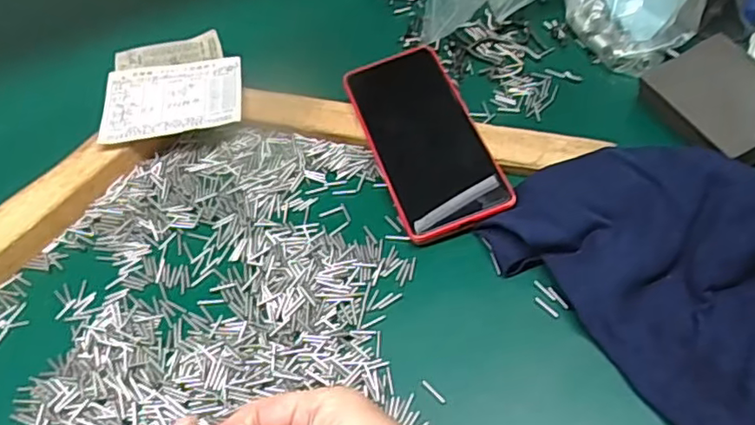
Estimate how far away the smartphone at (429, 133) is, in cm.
46.1
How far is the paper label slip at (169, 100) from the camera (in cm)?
50.9
